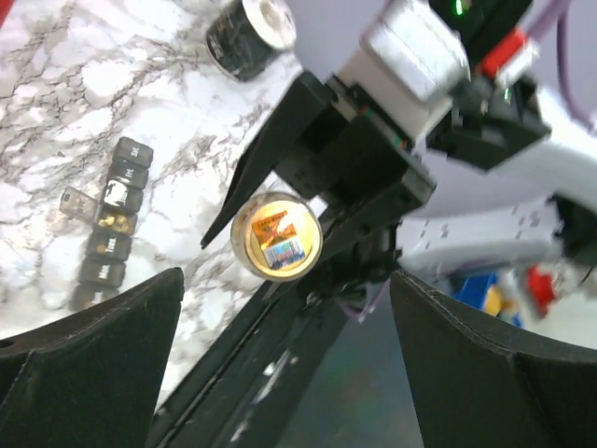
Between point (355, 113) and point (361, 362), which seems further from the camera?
point (361, 362)

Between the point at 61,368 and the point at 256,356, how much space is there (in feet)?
1.461

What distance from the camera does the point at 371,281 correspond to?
1.808 ft

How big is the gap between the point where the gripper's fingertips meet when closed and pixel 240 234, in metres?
0.039

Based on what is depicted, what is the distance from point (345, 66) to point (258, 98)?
458mm

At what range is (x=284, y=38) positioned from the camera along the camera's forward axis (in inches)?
21.06

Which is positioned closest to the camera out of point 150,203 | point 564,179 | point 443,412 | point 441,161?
point 443,412

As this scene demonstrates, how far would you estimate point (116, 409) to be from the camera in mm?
94

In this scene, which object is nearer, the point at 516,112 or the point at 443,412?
the point at 443,412

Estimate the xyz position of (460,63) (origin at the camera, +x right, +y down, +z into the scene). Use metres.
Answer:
(0.063, -0.065, 0.144)

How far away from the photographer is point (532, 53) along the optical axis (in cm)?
15.1

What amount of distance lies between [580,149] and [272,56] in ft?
1.360

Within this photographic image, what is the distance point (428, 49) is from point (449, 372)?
120 mm

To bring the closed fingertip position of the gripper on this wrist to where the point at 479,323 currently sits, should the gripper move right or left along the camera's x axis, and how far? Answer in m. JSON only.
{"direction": "right", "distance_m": 0.049}

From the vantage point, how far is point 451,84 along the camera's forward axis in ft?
0.485

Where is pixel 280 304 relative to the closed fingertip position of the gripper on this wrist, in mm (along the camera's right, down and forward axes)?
(-24, 94, 392)

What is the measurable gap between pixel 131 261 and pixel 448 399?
1.287 ft

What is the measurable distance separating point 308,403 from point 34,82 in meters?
0.525

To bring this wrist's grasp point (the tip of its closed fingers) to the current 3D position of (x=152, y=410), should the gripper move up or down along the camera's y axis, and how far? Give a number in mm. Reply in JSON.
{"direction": "down", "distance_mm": 40}

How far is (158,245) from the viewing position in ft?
1.433

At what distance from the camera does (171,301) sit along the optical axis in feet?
0.441

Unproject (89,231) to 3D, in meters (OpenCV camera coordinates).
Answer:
(-0.226, 0.004, 0.387)

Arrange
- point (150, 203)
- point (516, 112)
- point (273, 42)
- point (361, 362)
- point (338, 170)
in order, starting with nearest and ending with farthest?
point (338, 170) → point (516, 112) → point (150, 203) → point (273, 42) → point (361, 362)

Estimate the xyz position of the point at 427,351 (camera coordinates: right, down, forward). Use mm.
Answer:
(37, 36, 106)

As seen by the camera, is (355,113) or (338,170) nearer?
(355,113)

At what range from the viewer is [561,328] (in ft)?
4.462

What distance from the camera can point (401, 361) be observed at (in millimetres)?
708
